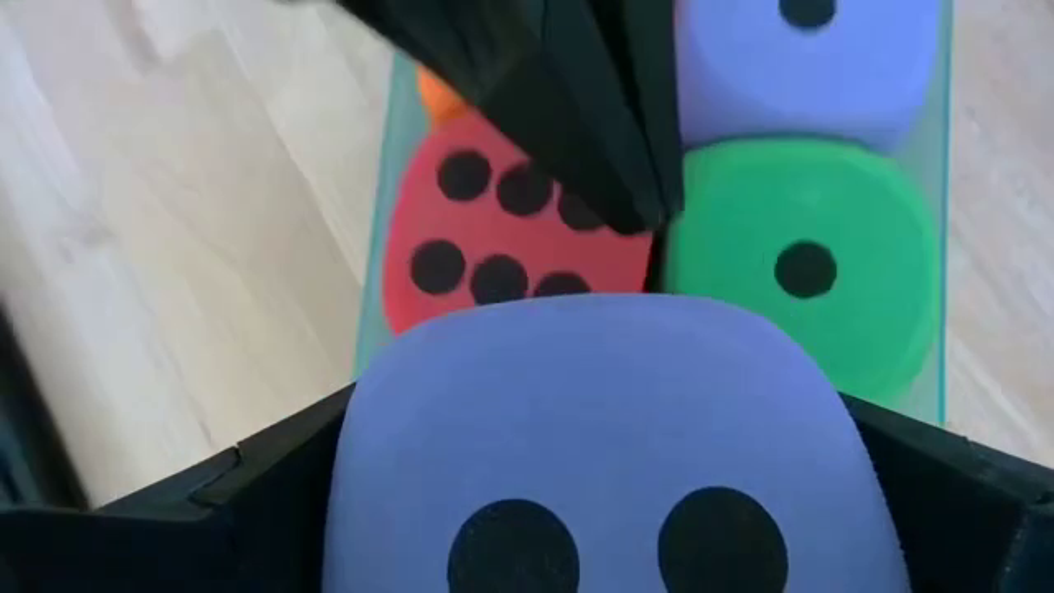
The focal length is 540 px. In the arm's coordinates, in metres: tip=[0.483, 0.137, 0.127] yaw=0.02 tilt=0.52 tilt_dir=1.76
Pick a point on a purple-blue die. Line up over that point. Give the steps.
Purple-blue die: pixel (601, 445)
Spot straight below the gripper: (580, 394)
Gap right in the picture ~ 0.003 m
Gap up in the picture ~ -0.006 m
Picture right, in the arm's axes = (cos(yaw), sin(yaw)) = (cos(0.02), sin(0.02)) = (1.000, 0.020)
Picture up, in the arm's axes = (-sin(yaw), cos(yaw)) = (-0.020, 1.000)
Move = gap right * picture right + gap up * picture up = 0.003 * (1.000, 0.020) + (-0.006) * (-0.020, 1.000) = (0.003, -0.006) m
Target = tip + move = (0.483, 0.137) + (0.003, -0.006) = (0.486, 0.131) m
Length of the move = sqrt(0.003**2 + (-0.006)**2) = 0.007 m
Lined up to begin with (within 0.02 m)? 0.007 < 0.02, so yes
